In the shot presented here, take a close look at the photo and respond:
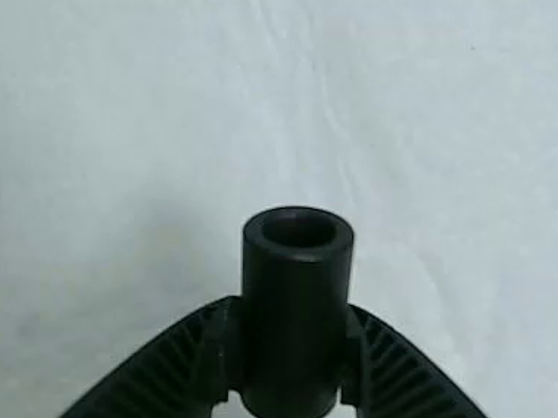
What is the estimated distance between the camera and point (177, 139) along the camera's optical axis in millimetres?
183

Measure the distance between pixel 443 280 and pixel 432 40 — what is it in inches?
2.51

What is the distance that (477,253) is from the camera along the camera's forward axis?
168 millimetres

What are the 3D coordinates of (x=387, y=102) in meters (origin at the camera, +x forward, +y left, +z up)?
(0.176, -0.029, 0.028)

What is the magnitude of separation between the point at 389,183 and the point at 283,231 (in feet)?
0.173

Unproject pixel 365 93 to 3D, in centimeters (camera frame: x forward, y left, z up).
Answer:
(17.7, -2.3, 3.1)

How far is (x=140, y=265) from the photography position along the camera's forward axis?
0.592 feet

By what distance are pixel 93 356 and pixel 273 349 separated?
0.075 meters

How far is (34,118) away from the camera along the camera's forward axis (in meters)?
0.190

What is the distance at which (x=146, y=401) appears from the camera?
0.333ft

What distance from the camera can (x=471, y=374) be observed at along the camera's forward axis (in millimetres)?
165

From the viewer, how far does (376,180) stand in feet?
0.572

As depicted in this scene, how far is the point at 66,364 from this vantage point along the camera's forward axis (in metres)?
0.180

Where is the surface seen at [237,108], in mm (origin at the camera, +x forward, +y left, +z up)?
(182, 11, 27)

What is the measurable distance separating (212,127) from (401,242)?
0.060 m

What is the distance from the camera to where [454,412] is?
9.8 cm

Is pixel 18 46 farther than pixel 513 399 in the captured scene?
Yes

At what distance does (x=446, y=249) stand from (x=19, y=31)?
133 mm

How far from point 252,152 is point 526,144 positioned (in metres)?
0.072
